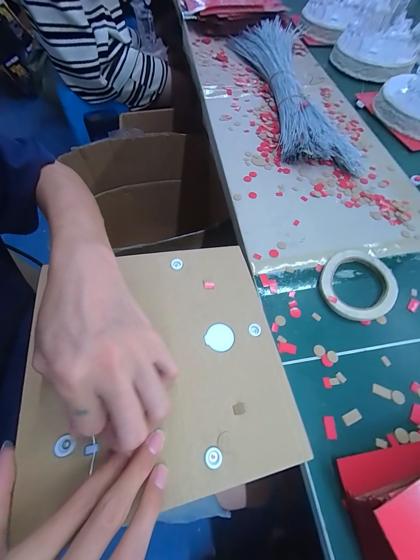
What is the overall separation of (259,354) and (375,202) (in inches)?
14.03

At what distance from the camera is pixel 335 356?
267 mm

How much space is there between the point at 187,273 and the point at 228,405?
0.134 meters

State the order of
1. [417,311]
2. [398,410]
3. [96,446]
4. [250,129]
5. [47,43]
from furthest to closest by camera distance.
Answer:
[47,43], [250,129], [417,311], [398,410], [96,446]

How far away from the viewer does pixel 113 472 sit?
150 mm

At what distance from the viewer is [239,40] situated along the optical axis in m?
0.602

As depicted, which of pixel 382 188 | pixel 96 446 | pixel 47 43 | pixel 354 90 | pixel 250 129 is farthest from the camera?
pixel 47 43

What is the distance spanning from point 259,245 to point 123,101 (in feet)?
4.029

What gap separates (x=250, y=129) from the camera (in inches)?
18.49

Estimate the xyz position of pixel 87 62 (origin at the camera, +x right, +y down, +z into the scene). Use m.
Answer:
(-0.497, -0.884, 0.905)

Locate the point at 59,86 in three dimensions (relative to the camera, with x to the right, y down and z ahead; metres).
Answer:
(-0.685, -0.880, 1.013)

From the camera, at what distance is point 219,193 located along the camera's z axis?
90.7 centimetres

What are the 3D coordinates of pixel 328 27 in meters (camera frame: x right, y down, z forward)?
(0.346, -0.738, 0.653)

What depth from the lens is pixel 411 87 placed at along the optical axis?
44.5 centimetres

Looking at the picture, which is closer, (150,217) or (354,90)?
(354,90)

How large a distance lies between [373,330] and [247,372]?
0.632ft

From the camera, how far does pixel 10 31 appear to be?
169.9cm

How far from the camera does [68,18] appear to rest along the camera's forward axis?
83.1cm

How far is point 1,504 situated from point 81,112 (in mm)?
1428

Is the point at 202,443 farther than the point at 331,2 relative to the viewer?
No

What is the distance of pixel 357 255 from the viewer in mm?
327

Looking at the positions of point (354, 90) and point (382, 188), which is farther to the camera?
point (354, 90)

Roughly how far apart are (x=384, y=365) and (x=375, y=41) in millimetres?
793
